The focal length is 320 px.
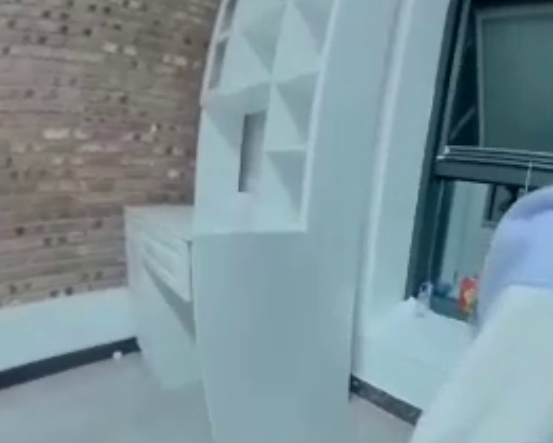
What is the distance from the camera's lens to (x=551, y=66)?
95.3 cm

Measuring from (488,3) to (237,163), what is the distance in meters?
1.492

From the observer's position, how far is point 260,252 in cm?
93.8

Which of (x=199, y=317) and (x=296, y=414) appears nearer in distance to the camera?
(x=199, y=317)

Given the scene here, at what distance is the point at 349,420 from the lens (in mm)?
1128

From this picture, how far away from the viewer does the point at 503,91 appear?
1.168 meters

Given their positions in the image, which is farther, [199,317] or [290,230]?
[290,230]

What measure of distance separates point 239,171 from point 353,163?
38.35 inches

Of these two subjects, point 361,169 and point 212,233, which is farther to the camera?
point 361,169

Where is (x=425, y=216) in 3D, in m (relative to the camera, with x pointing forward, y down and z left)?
(1.291, -0.040, -0.627)

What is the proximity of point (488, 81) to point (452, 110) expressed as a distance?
0.292 m

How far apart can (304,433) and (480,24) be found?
194.4 cm

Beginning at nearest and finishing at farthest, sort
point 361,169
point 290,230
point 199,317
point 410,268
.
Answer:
point 199,317
point 290,230
point 361,169
point 410,268

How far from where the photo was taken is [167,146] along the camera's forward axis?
6.143 feet

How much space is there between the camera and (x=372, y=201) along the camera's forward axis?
117.3 centimetres

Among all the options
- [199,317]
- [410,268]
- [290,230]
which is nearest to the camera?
[199,317]

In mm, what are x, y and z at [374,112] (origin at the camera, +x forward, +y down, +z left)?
(1103, -396, -317)

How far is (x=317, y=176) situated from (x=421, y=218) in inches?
22.22

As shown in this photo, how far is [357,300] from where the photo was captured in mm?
1222

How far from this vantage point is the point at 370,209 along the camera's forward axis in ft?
3.858

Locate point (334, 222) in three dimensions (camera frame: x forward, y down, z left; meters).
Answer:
(1.073, 0.001, -0.187)

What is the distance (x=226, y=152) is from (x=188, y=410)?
50.13 inches

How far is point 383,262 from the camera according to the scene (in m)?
1.215
